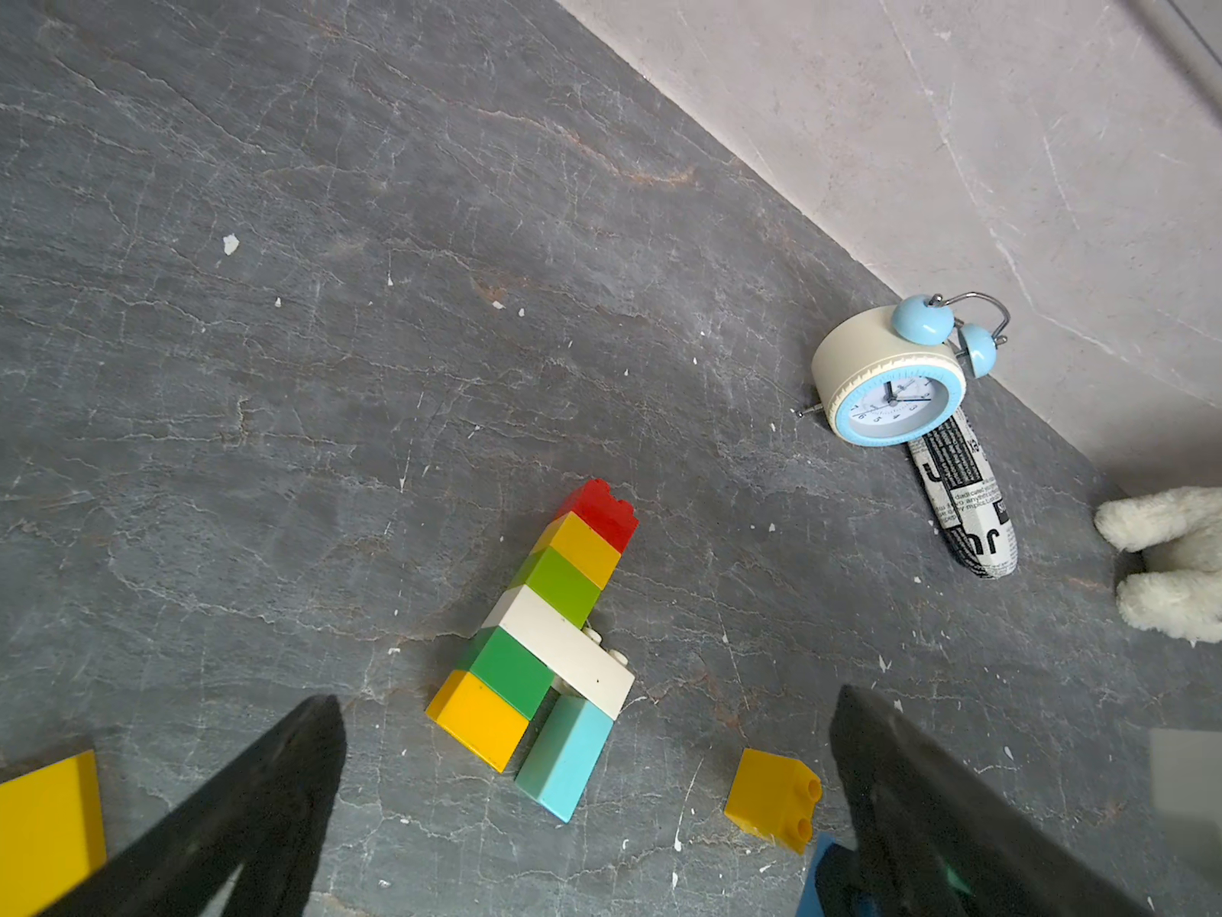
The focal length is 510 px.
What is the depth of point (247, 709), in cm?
19.2
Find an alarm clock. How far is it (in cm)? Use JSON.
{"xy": [889, 364], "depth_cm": 31.7}
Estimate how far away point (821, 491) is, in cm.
36.5
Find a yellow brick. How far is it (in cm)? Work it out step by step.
Pixel: (471, 711)
Endpoints: (441, 688), (516, 747)
Size in the image = √((516 - 441)² + (747 - 688)²) = 95 px
True size ≈ 3.6 cm
Depth = focal length · true size / size in the image = 510 · 3.6 / 95 = 19.3 cm
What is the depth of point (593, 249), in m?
0.345
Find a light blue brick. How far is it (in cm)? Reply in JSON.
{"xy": [563, 756], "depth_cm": 20.4}
